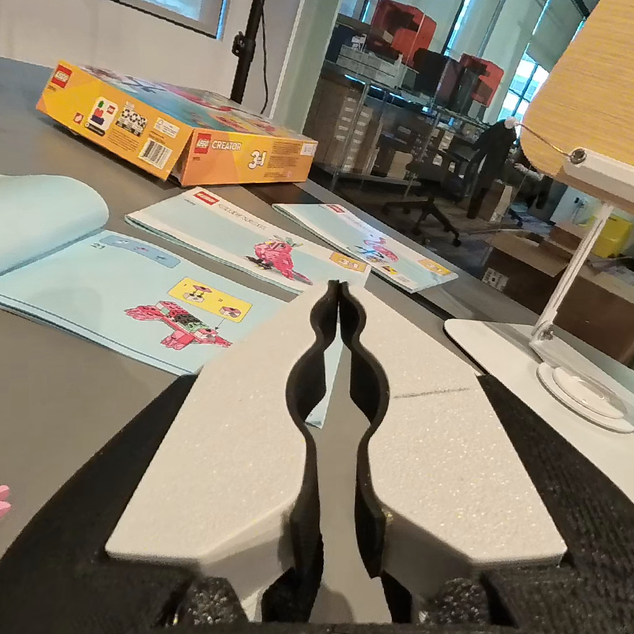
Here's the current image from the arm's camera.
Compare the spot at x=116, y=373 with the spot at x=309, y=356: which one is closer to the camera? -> Going with the spot at x=309, y=356.
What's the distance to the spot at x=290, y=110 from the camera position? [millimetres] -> It's roughly 3671 mm from the lens.
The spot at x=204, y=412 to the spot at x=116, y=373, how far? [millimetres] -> Roughly 172 mm in a straight line.
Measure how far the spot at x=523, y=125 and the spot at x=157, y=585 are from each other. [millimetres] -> ~438 mm
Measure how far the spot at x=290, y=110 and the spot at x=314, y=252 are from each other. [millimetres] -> It comes to 3522 mm.
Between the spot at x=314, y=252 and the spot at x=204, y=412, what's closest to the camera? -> It's the spot at x=204, y=412.
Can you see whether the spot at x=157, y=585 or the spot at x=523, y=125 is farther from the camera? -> The more distant is the spot at x=523, y=125.
